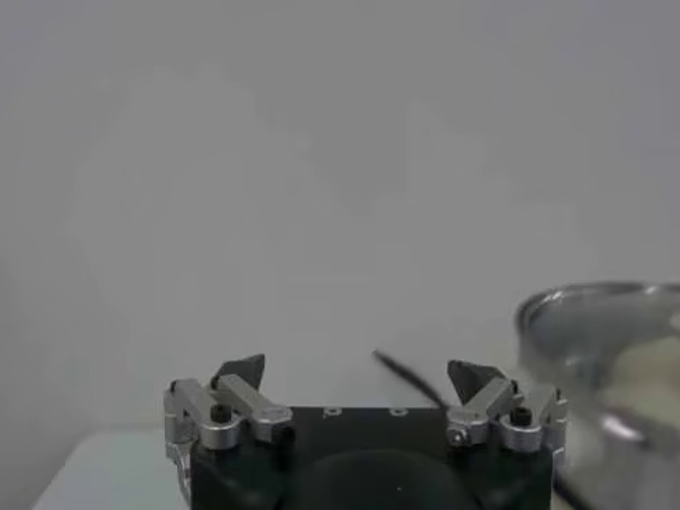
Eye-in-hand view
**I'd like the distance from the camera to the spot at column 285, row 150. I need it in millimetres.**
495 mm

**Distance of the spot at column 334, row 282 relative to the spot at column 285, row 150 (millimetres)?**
160 mm

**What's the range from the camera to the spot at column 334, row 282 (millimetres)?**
538 mm

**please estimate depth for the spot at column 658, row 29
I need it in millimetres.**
510 mm

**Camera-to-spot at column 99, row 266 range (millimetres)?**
498 mm

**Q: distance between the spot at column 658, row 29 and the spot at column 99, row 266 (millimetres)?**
676 mm

